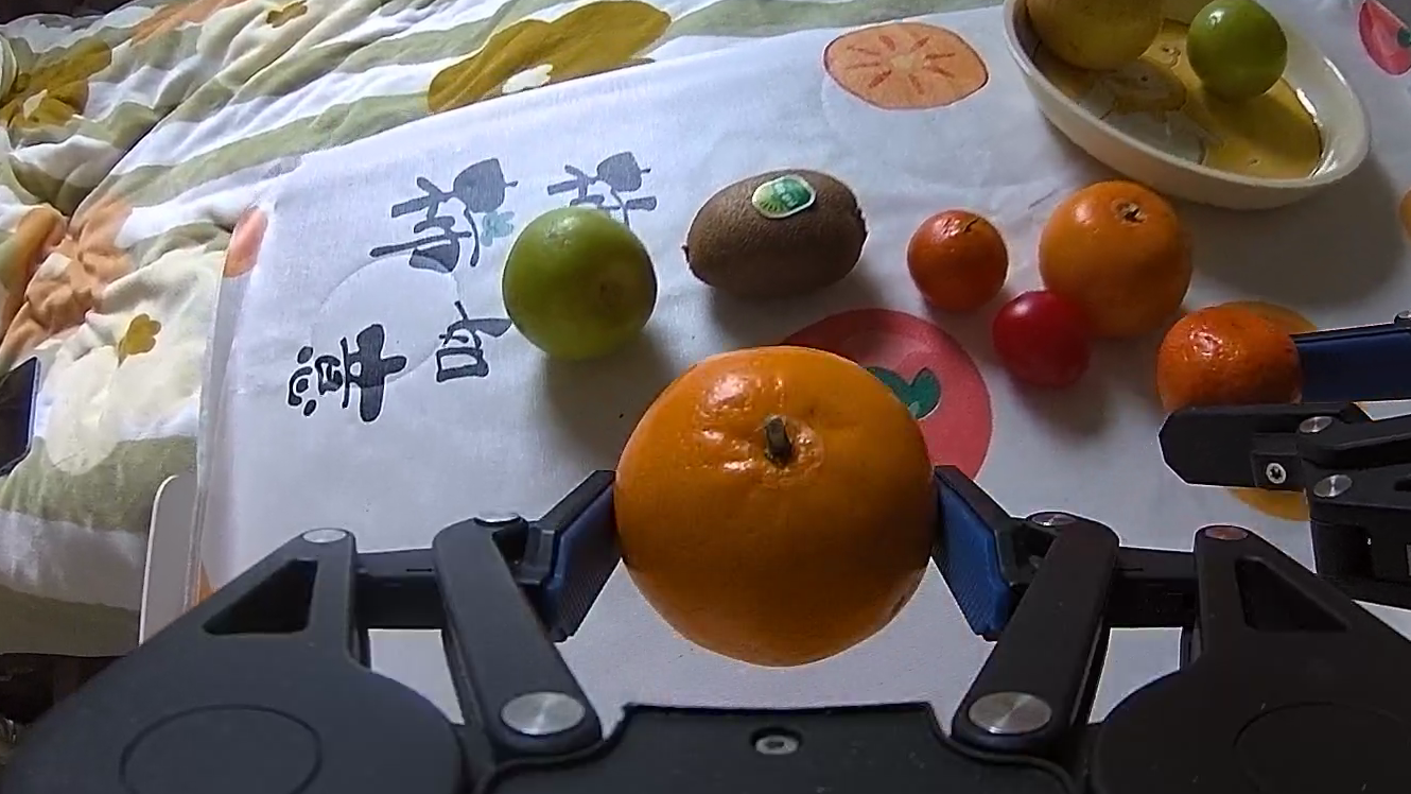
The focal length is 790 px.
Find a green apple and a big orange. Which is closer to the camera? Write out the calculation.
Green apple: at (575, 276), depth ~ 25.3 cm
Big orange: at (776, 501), depth ~ 11.8 cm
Comparison: 11.8 < 25.3
Closer to the camera: big orange
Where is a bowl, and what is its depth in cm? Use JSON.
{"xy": [1147, 118], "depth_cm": 34.9}
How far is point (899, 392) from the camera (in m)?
0.267
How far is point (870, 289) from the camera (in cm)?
29.7
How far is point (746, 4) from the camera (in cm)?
76.4
